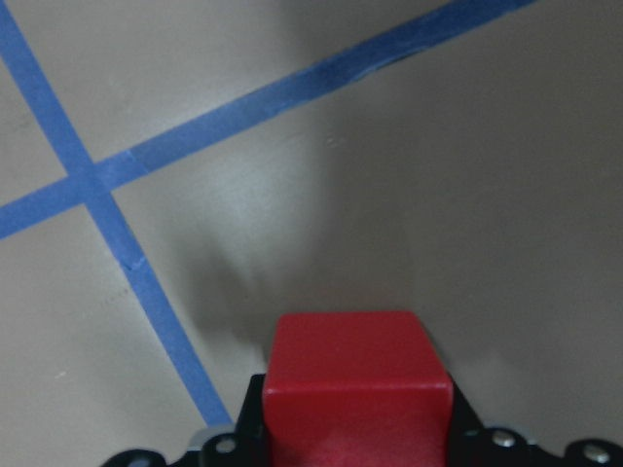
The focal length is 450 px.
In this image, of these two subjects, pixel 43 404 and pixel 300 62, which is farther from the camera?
pixel 43 404

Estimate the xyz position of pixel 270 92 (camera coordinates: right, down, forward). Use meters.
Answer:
(-0.014, -0.046, 0.146)

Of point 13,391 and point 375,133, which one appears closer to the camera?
point 375,133

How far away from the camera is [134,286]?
16.2 cm

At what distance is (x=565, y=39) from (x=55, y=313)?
19.7 cm

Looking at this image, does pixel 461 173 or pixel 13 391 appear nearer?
pixel 461 173

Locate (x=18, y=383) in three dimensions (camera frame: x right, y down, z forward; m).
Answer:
(-0.113, 0.057, 0.172)

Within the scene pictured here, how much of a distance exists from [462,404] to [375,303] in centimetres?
4.5

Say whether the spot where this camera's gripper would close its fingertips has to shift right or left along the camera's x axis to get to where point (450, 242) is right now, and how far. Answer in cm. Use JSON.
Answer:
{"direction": "right", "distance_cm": 3.5}

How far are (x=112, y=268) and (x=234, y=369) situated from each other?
0.189ft

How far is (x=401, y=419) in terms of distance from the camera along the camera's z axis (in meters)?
0.120

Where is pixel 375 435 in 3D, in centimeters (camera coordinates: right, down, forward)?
(1.6, 5.4, 12.1)

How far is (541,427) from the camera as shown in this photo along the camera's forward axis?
0.176 metres

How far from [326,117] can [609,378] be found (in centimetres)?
14.5

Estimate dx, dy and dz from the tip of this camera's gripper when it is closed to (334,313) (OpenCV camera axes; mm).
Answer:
(-5, -29, 3)

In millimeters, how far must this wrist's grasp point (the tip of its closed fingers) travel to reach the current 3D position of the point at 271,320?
39

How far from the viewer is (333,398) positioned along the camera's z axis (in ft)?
0.388

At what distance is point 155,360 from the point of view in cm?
16.9

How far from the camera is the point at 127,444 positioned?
0.178 metres

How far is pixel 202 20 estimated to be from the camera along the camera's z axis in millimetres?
140

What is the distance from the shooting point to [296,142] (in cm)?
15.0

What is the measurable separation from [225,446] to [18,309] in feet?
0.340

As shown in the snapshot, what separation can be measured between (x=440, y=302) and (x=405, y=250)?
0.078 ft

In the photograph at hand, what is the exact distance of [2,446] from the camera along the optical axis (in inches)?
7.04
